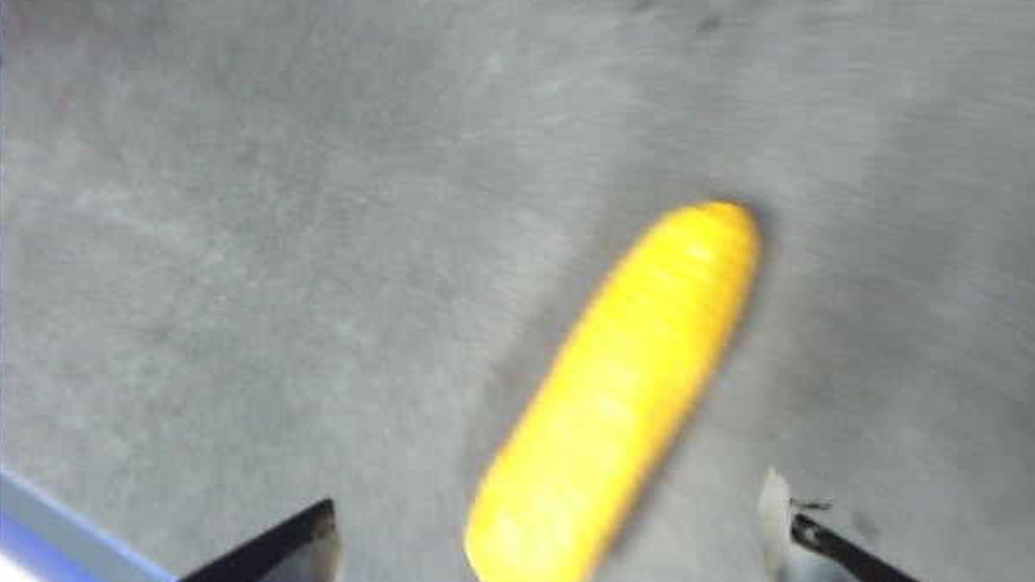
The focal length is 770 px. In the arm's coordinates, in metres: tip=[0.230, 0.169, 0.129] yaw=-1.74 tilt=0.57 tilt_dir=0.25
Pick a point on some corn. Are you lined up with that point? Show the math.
Corn: at (617, 407)
Where the gripper would land: (648, 503)
Offset right in the image ≈ -0.005 m
Offset up in the image ≈ 0.028 m
Image right, in the arm's axes = (cos(yaw), sin(yaw)) = (cos(-1.74), sin(-1.74)) = (-0.168, -0.986)
Image up, in the arm's axes = (-sin(yaw), cos(yaw)) = (0.986, -0.168)
Move = offset right × image right + offset up × image up = -0.005 × (-0.168, -0.986) + 0.028 × (0.986, -0.168) = (0.028, 0.000) m
Target = tip + move = (0.230, 0.169) + (0.028, 0.000) = (0.258, 0.169) m
Length of the move = √(0.028² + 0.000²) = 0.028 m
Lined up (within 0.02 m)? 0.028 ≥ 0.02, so no
